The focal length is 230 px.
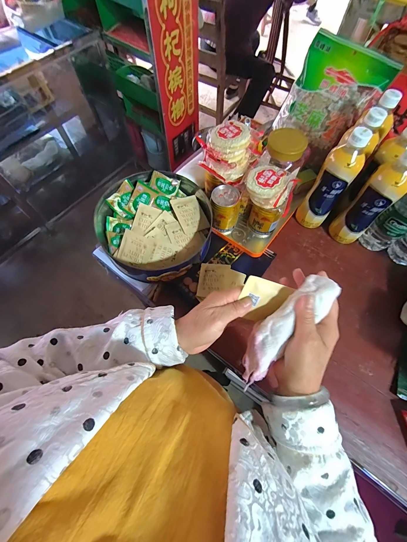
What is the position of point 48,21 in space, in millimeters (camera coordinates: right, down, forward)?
(-677, -1087, 1021)

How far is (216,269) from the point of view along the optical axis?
0.472m

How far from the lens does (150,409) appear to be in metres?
0.200

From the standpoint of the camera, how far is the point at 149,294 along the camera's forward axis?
0.464m

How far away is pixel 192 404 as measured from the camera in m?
0.236

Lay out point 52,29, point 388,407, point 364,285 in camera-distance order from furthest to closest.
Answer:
point 52,29 > point 364,285 > point 388,407

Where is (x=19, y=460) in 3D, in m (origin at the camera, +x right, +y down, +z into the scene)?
(-0.102, 0.105, 0.131)

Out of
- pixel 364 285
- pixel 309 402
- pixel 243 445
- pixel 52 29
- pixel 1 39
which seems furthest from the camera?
pixel 52 29

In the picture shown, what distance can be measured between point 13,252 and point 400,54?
1732 mm

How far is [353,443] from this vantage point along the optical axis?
356 millimetres

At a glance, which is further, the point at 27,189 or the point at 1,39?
the point at 27,189

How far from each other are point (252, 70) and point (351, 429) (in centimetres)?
185.2

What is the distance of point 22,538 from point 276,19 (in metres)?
1.983

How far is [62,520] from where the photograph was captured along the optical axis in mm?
127

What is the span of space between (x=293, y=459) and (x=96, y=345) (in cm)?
25.4

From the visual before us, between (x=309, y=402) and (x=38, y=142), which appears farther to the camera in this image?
(x=38, y=142)

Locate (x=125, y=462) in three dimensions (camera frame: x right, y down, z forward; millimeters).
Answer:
(-54, 133, 163)

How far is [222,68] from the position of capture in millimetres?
1333

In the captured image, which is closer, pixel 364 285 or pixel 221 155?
pixel 221 155

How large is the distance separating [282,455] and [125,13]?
144.1 centimetres

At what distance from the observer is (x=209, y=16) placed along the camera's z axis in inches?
48.78

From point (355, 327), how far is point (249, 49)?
169.2cm

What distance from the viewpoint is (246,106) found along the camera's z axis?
1572mm
